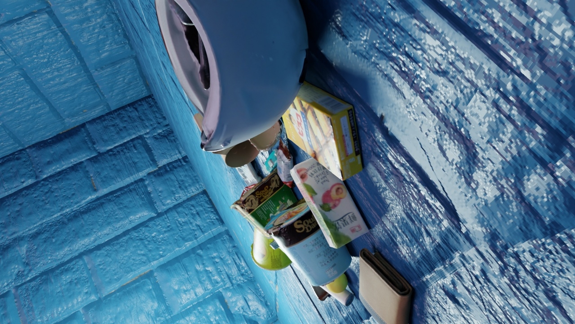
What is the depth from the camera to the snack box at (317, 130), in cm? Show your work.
Opposite edges: (287, 109), (362, 168)
Real span across the view: about 11.6 cm
Span in the image = sqrt((362 - 287)^2 + (168 - 109)^2) = 95 px
Focal length: about 410 px
Depth = focal length * real span / span in the image = 410 * 11.6 / 95 = 50.1 cm
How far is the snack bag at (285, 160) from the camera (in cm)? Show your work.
Opposite edges: (281, 139), (286, 185)
Real span across the view: about 7.9 cm
Span in the image = sqrt((286 - 281)^2 + (185 - 139)^2) = 46 px
Depth = focal length * real span / span in the image = 410 * 7.9 / 46 = 70.4 cm
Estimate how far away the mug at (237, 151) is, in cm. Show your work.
Opposite edges: (193, 118), (258, 153)
Real span across the view: about 15.4 cm
Span in the image = sqrt((258 - 193)^2 + (153 - 118)^2) = 74 px
Depth = focal length * real span / span in the image = 410 * 15.4 / 74 = 85.3 cm
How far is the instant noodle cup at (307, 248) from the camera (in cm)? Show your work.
Opposite edges: (280, 212), (339, 277)
Real span across the view: about 14.0 cm
Span in the image = sqrt((339 - 280)^2 + (277 - 212)^2) = 88 px
Depth = focal length * real span / span in the image = 410 * 14.0 / 88 = 65.2 cm
